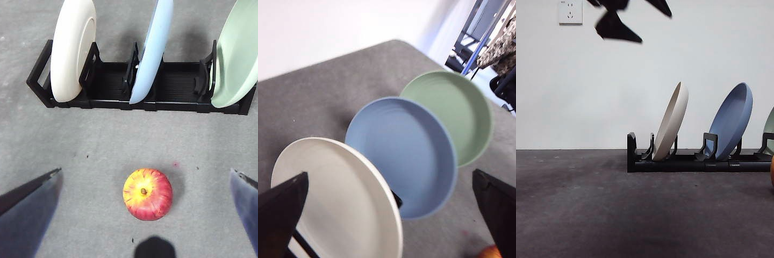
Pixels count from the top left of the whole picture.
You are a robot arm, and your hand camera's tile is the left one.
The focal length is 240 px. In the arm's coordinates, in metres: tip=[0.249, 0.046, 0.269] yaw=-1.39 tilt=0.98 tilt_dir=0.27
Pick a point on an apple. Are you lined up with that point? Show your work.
Apple: at (147, 194)
Spot straight below the gripper: (172, 249)
Offset right in the picture ≈ -0.030 m
Offset up in the picture ≈ 0.059 m
Picture right, in the arm's axes = (cos(yaw), sin(yaw)) = (cos(-1.39), sin(-1.39)) = (0.180, -0.984)
Picture up, in the arm's axes = (-sin(yaw), cos(yaw)) = (0.984, 0.180)
Move = offset right * picture right + offset up * picture up = -0.030 * (0.180, -0.984) + 0.059 * (0.984, 0.180) = (0.053, 0.040) m
New position = tip + move = (0.249, 0.046) + (0.053, 0.040) = (0.302, 0.086) m
Length of the move = sqrt(0.053^2 + 0.040^2) = 0.066 m
Lined up (within 0.02 m)? 0.066 >= 0.02, so no
